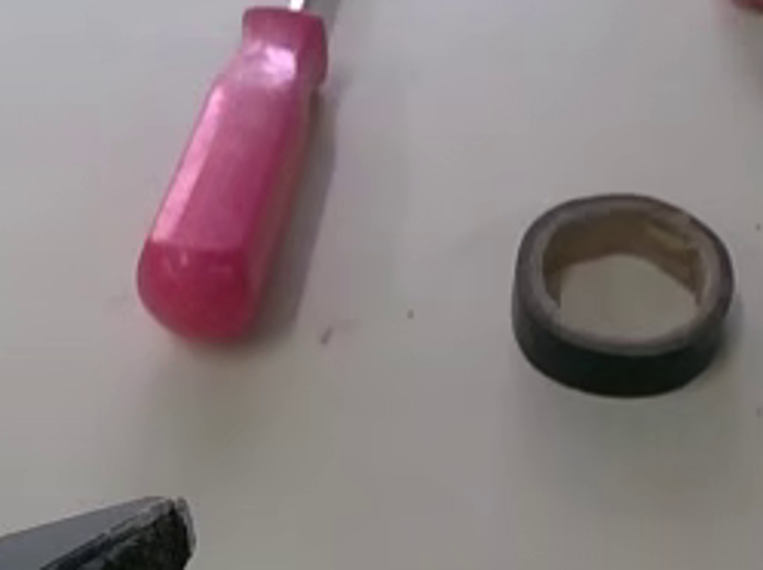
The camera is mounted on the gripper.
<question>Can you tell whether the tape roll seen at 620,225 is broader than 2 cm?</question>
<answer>Yes</answer>
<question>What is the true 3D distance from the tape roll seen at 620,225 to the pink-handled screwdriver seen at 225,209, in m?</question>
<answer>Around 0.075 m.</answer>
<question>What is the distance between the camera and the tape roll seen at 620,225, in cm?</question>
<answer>23.4 cm, roughly.</answer>
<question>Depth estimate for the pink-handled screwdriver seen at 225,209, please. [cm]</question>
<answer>Its depth is about 21.1 cm.</answer>
